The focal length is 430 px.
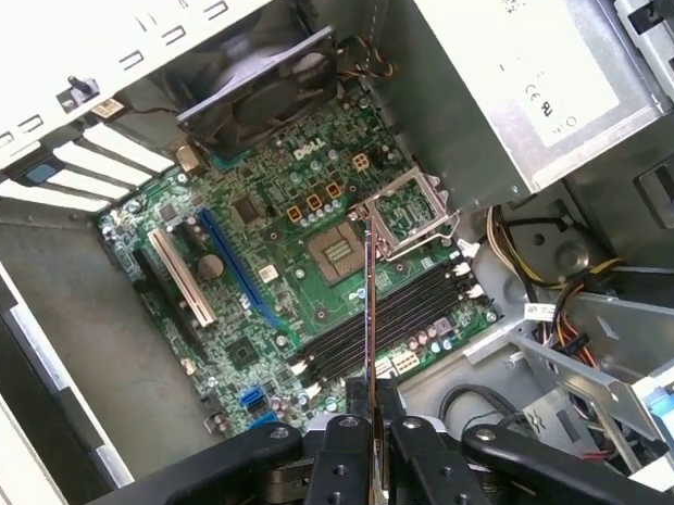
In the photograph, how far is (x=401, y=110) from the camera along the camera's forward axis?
1.062 feet

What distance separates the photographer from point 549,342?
32.4 centimetres

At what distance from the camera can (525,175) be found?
0.209 meters

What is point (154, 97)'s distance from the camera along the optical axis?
0.731 feet

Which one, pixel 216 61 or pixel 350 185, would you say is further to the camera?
pixel 350 185

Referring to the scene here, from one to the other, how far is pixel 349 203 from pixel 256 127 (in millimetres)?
104

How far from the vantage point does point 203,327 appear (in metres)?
0.351

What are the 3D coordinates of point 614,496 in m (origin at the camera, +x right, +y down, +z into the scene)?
(0.053, 0.047, 0.080)

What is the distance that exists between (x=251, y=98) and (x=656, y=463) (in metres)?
0.279

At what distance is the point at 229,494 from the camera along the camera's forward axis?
0.307 ft

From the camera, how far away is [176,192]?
1.155 feet

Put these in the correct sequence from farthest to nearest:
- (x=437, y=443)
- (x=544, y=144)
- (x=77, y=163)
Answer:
(x=77, y=163)
(x=544, y=144)
(x=437, y=443)

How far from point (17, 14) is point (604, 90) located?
276mm

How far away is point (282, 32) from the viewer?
8.44 inches

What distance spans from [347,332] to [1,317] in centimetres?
22.3

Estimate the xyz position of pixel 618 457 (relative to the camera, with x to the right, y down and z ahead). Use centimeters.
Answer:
(20.3, 14.9, 30.3)

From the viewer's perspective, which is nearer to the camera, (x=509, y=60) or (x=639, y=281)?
(x=509, y=60)
